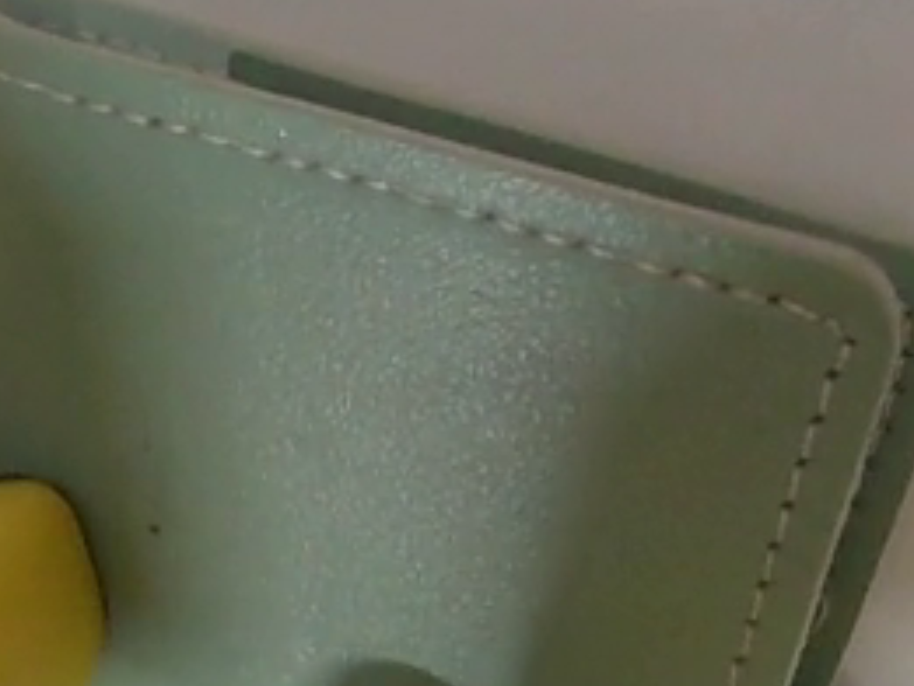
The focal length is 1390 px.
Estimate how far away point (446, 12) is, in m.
0.103
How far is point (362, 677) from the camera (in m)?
0.101
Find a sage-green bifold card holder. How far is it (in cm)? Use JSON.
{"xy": [478, 446], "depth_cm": 9.2}
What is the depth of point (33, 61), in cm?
10.1
